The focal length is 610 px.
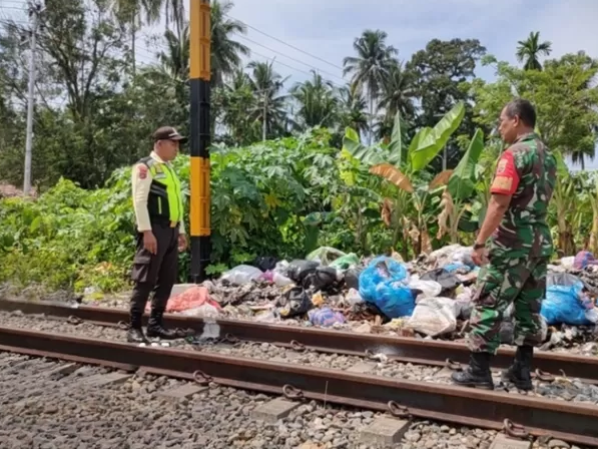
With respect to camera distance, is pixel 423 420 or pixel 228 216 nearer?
pixel 423 420

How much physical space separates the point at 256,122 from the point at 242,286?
1910 inches

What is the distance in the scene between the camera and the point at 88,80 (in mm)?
38639

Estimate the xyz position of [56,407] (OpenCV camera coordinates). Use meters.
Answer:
(-1.58, 1.20, 4.03)

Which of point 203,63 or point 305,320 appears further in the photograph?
point 203,63

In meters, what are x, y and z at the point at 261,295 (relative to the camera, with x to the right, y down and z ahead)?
(-0.48, 0.92, 7.92)

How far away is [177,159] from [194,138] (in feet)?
5.86

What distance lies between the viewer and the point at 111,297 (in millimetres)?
8562

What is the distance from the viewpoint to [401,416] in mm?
3705

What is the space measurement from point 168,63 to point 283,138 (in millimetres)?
36293

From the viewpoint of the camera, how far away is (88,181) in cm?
3596

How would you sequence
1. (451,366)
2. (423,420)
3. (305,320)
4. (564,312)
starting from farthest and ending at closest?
(305,320), (564,312), (451,366), (423,420)

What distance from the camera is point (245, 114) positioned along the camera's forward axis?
4979 centimetres

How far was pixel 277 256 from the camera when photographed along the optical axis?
990cm

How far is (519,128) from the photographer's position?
4.04 m

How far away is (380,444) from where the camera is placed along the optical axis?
11.0 feet

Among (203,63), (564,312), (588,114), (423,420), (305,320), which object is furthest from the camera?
(588,114)

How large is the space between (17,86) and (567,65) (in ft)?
103

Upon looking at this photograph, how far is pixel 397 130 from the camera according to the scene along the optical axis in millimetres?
10796

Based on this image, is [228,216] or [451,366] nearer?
[451,366]

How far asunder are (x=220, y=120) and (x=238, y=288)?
4016cm

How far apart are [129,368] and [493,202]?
10.1 ft

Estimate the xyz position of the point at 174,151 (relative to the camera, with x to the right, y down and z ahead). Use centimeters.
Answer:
(-114, -67, 569)
